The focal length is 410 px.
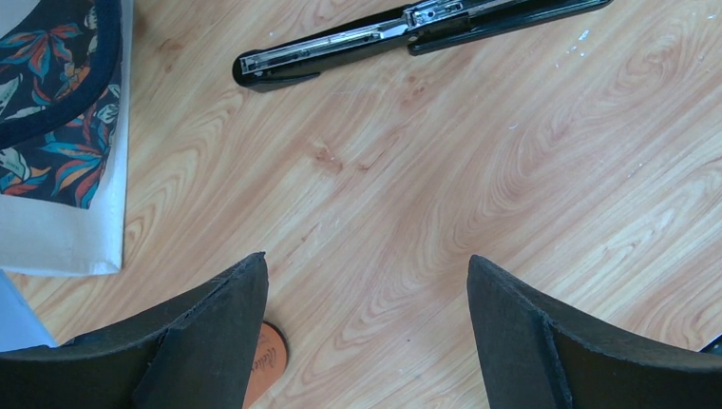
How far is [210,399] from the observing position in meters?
0.094

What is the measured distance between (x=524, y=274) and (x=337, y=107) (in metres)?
0.194

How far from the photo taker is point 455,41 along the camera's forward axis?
306mm

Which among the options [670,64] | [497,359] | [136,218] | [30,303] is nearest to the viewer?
[497,359]

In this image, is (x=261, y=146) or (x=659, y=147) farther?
(x=261, y=146)

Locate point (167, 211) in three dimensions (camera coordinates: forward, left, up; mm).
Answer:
(375, 175, -7)

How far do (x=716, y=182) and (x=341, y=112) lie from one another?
270mm

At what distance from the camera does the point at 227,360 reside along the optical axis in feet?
0.346

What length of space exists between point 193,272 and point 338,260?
0.137 metres

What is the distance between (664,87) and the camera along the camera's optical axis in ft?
0.910

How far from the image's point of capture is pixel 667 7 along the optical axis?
27.8 centimetres

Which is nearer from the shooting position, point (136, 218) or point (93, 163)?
point (93, 163)

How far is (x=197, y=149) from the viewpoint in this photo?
14.47 inches

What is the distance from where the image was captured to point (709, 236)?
0.269 metres

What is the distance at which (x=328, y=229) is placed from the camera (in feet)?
1.105

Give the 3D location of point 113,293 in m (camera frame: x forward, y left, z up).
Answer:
(0.389, 0.234, -0.084)

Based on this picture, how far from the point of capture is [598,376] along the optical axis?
64mm

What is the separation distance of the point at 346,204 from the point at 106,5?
201mm

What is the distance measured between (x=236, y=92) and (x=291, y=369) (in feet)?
0.790

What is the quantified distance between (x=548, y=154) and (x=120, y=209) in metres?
0.373

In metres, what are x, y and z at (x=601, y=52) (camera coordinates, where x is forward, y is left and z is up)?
(0.287, -0.171, 0.107)

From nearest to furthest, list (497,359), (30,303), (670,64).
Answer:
(497,359) → (670,64) → (30,303)
